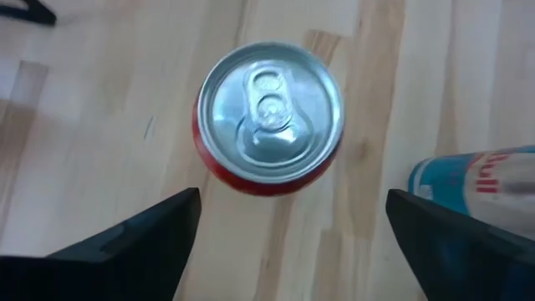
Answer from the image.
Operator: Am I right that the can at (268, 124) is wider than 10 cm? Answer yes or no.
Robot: no
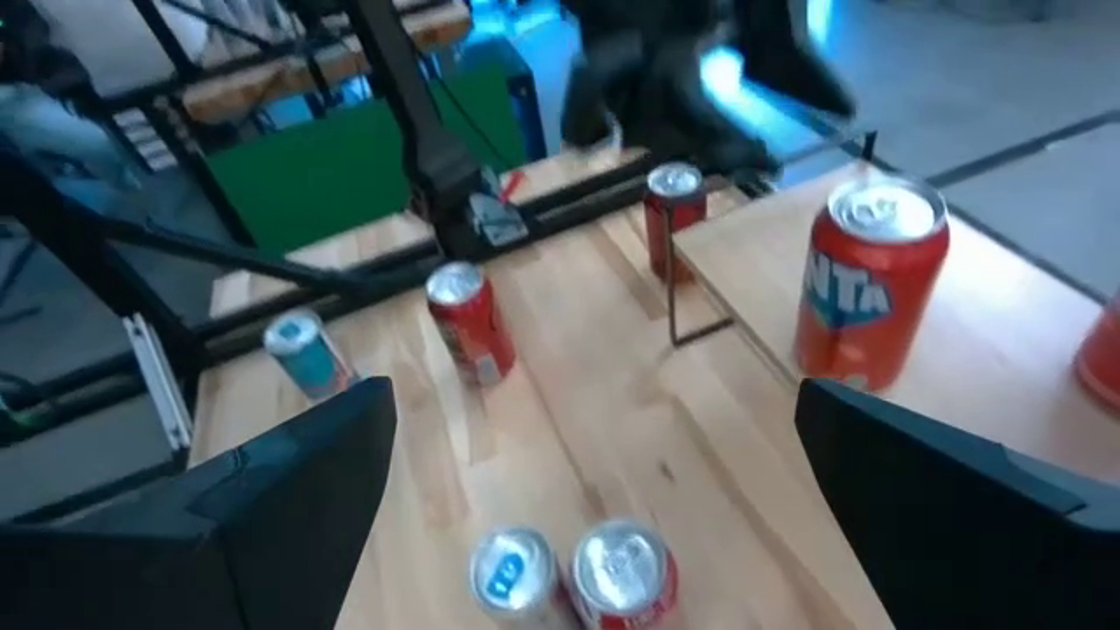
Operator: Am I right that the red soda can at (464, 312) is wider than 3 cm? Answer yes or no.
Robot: yes
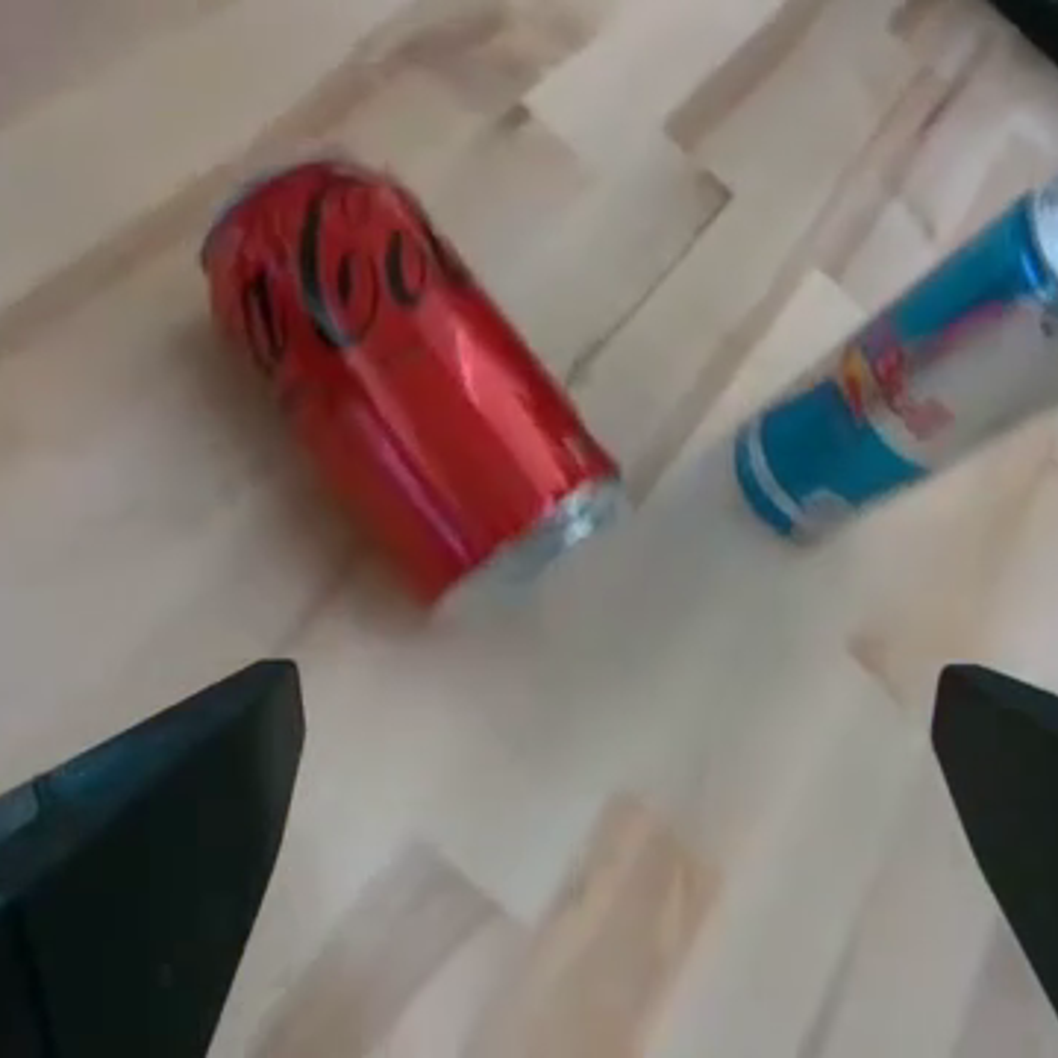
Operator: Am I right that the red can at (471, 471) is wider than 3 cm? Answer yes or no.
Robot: yes
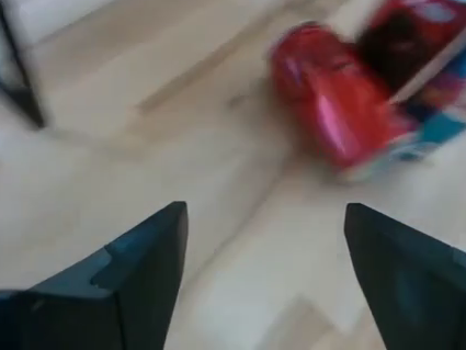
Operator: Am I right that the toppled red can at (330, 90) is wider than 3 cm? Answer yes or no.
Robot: yes
